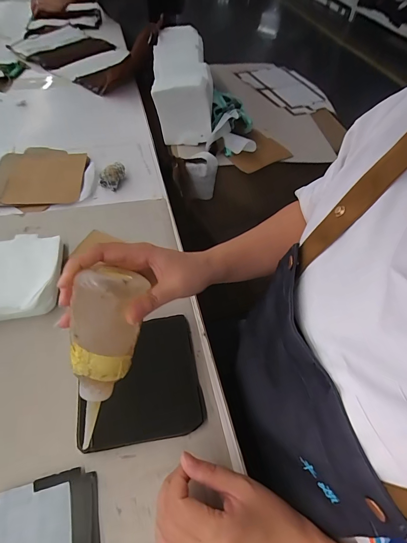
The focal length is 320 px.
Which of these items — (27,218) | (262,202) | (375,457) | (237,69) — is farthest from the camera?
(237,69)

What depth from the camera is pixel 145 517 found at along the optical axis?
30.0 cm

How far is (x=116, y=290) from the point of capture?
10.12 inches

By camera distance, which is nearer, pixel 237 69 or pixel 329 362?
pixel 329 362

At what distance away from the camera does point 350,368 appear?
0.23m

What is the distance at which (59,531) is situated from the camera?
0.942ft

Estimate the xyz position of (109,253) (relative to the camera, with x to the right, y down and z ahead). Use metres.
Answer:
(-0.084, -0.016, 0.284)

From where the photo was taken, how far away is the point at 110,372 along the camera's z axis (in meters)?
0.28

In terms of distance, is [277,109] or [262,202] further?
[277,109]

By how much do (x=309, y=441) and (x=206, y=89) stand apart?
64.3 cm

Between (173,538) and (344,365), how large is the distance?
0.19m

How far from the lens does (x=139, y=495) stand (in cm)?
31.0

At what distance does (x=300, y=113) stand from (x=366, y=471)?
866 millimetres

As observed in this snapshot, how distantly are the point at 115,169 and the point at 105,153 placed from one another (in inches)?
3.93

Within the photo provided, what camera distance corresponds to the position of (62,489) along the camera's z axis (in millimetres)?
304

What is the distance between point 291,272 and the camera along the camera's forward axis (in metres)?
0.31

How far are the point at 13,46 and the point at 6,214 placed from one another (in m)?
0.71

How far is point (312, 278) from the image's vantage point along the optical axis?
0.29m

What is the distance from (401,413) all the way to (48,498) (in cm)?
31.4

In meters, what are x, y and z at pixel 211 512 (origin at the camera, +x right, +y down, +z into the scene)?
(0.007, 0.190, 0.252)

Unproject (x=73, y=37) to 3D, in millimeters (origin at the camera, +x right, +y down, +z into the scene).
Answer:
(-429, -770, 1050)

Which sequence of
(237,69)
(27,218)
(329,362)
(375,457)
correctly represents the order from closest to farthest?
(375,457) < (329,362) < (27,218) < (237,69)
